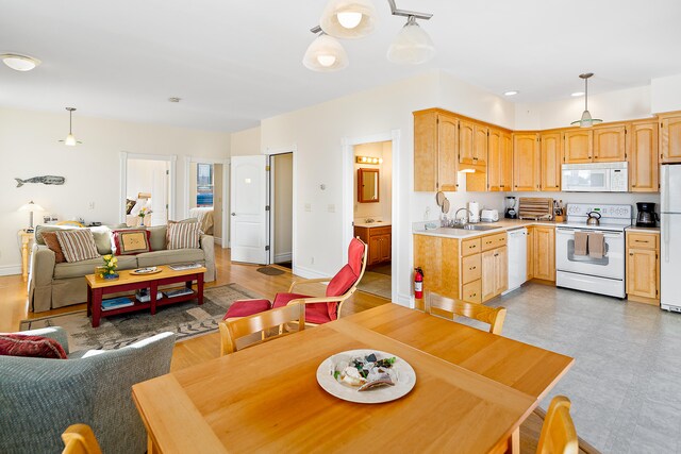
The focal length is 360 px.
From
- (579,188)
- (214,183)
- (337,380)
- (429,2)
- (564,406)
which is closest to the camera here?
(564,406)

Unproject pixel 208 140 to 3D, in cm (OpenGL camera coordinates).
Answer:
(-295, 192, -806)

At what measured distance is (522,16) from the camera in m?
2.89

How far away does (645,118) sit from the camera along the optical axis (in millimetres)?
4676

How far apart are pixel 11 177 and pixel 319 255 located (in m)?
5.22

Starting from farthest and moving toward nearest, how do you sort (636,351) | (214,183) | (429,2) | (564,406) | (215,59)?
(214,183) > (215,59) > (636,351) > (429,2) > (564,406)

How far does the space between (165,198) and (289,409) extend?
26.0 ft

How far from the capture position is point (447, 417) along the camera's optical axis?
101 centimetres

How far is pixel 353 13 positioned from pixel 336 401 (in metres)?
1.43

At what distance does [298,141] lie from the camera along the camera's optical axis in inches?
238

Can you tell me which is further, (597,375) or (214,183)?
(214,183)

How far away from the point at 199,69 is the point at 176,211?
4243 mm

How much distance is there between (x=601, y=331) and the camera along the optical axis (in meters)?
3.60

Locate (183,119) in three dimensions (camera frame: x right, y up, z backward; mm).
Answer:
(-2959, 2026, -6836)

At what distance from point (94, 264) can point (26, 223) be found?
276 centimetres

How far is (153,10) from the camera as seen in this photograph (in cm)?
276

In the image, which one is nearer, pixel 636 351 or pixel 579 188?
pixel 636 351

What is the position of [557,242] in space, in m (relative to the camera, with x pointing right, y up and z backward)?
(3.04, -0.22, -5.09)

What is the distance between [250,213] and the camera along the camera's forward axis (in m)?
6.91

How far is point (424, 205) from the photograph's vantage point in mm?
4504

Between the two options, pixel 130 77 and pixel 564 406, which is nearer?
pixel 564 406

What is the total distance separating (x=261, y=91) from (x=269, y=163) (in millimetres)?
1879

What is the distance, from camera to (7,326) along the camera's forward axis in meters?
3.68
